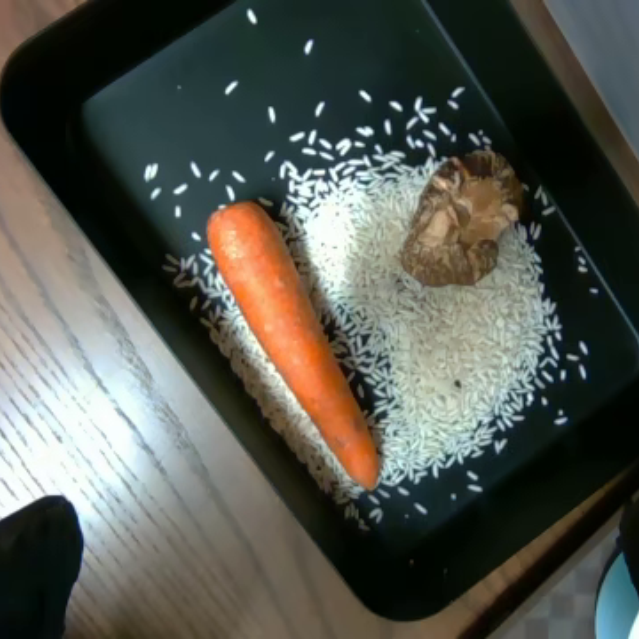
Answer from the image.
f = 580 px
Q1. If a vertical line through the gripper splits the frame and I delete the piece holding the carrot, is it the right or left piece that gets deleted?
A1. Left

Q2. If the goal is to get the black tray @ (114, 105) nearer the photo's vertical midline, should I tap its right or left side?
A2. Left

